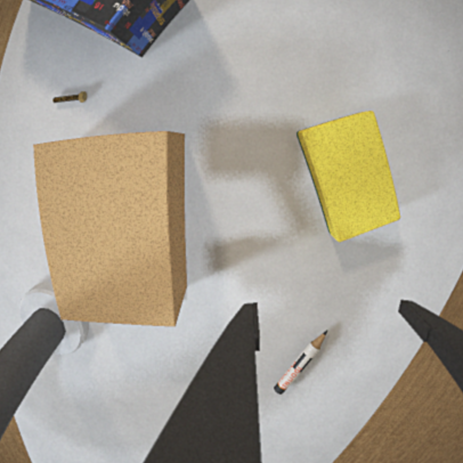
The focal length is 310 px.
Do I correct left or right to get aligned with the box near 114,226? Left.
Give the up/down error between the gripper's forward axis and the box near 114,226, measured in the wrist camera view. Up 1.7cm.
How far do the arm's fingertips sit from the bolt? 27.8cm.
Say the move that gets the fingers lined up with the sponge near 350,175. Right 5.1cm and up 4.8cm.
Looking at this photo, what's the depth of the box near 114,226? 20.4cm.
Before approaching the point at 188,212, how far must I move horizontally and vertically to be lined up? Left 8.9cm and up 1.0cm.
